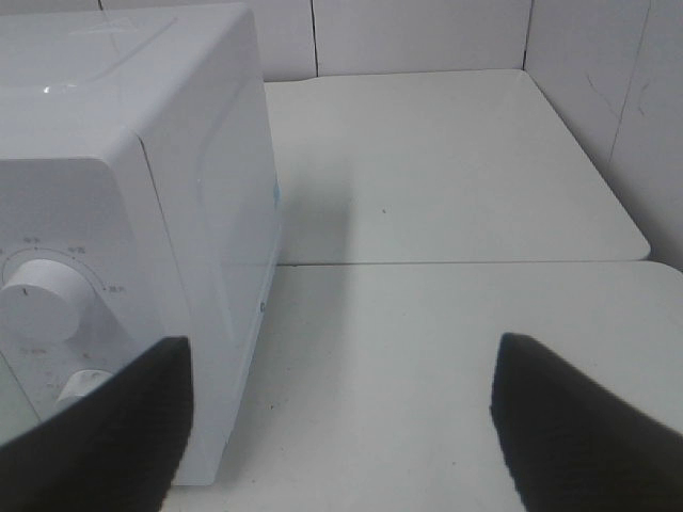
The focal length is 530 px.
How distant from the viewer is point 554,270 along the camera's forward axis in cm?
53.5

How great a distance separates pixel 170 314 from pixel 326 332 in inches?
8.81

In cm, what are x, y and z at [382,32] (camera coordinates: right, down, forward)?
(7.4, -36.7, 96.6)

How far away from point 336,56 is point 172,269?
31.76 inches

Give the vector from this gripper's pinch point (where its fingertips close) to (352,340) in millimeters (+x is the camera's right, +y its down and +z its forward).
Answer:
(10, 61, 348)

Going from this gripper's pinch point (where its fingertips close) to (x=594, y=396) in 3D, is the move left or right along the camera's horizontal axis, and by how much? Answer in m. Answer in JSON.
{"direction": "right", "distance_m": 0.042}

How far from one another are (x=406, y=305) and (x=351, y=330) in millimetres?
60

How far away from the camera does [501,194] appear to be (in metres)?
0.66

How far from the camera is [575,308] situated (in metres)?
0.49

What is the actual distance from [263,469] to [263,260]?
180 millimetres

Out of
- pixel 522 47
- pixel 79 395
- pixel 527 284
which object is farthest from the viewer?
pixel 522 47

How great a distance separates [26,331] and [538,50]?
2.944 feet

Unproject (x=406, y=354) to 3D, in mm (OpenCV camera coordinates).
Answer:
(55, 101, 452)

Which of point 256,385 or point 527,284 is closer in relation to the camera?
point 256,385

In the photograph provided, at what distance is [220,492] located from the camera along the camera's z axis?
358 mm

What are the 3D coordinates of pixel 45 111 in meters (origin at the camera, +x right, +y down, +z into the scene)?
(-0.140, -0.059, 0.255)

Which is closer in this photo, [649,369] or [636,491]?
[636,491]

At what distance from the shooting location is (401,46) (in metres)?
0.98

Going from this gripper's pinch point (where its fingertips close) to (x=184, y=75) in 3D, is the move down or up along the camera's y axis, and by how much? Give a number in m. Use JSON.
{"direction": "up", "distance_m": 0.120}

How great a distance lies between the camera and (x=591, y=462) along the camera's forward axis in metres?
0.08

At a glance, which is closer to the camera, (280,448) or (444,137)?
(280,448)

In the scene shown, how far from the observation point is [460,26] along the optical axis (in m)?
0.95

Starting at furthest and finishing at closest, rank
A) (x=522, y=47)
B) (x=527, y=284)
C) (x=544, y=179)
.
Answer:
1. (x=522, y=47)
2. (x=544, y=179)
3. (x=527, y=284)

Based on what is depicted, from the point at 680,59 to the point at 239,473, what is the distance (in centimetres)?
55.2

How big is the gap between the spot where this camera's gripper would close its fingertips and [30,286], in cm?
17.5

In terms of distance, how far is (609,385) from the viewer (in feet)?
1.36

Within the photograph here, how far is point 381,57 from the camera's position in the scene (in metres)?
0.99
